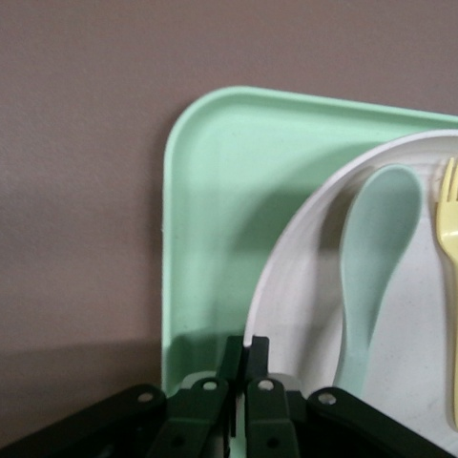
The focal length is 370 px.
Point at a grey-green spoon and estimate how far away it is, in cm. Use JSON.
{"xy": [380, 224], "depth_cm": 16.7}
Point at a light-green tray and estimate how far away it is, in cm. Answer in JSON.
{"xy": [251, 150], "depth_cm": 16.4}
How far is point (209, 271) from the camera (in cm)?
16.1
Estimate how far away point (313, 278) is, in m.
0.171
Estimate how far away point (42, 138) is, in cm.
13.9
